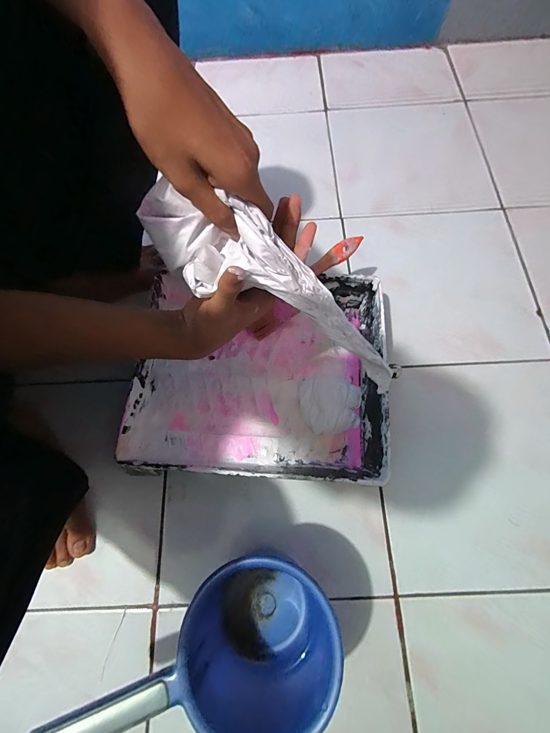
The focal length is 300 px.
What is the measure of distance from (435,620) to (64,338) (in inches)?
21.02

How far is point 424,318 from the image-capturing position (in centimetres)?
51.0

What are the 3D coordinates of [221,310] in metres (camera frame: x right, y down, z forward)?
(-0.048, -0.049, 0.271)

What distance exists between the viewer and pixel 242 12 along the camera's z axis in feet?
2.16

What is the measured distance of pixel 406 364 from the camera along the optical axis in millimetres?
476

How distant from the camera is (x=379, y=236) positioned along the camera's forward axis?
0.57 metres

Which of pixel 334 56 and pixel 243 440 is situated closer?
pixel 243 440

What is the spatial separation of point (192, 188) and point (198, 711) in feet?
1.42

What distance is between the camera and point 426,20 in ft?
2.27

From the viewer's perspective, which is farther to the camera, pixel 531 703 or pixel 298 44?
pixel 298 44

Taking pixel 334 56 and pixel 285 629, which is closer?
pixel 285 629

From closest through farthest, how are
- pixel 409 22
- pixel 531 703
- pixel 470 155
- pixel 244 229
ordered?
pixel 244 229 < pixel 531 703 < pixel 470 155 < pixel 409 22

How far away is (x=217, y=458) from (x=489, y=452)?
0.38m

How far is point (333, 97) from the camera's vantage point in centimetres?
68.7

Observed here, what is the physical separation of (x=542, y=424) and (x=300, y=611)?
0.42 m

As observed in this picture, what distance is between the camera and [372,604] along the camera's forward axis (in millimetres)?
378

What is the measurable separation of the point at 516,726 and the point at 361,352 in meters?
0.46

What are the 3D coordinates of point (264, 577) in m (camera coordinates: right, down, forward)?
(-0.013, 0.264, 0.381)

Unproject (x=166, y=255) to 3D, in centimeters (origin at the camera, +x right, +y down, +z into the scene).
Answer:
(-10.0, -10.2, 28.0)

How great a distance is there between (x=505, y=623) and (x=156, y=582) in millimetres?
439

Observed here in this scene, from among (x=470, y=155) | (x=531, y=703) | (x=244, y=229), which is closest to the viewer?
(x=244, y=229)

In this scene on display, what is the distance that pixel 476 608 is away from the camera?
14.83 inches

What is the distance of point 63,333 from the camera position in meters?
0.30
